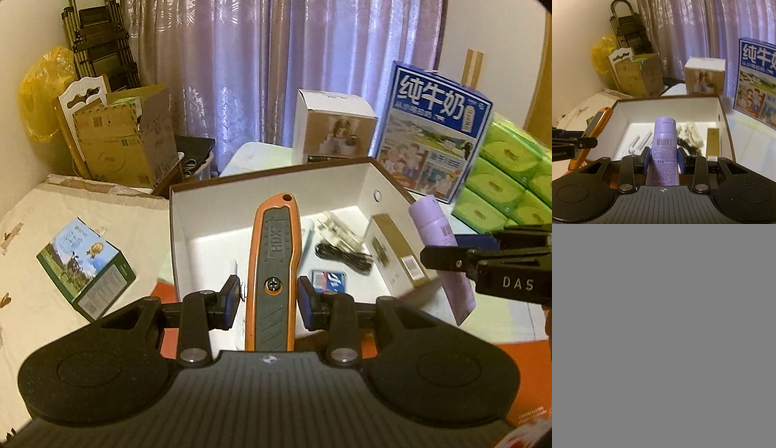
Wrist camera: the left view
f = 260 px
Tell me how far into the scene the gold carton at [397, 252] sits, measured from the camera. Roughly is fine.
34 cm
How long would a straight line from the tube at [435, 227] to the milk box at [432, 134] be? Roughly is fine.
38 cm
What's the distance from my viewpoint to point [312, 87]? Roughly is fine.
127 cm
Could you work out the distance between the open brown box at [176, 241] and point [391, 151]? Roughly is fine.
47 cm
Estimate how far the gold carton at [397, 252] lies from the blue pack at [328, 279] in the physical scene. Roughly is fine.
11 cm
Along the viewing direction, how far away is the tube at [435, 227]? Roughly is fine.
18 cm
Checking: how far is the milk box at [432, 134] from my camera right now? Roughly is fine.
44 cm
